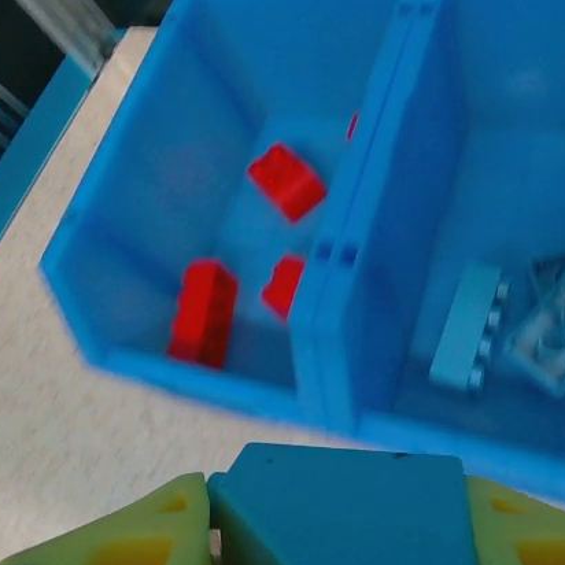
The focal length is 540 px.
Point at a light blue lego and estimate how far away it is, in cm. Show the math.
Position in the image: (347, 542)
Opposite edges: (222, 538), (472, 538)
Apparent size = 472 - 222 = 250 px
Physical size ~ 3.5 cm
Depth = focal length * physical size / apparent size = 540 * 3.5 / 250 = 7.6 cm
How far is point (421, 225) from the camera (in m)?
0.289
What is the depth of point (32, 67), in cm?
51.9
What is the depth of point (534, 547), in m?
0.070
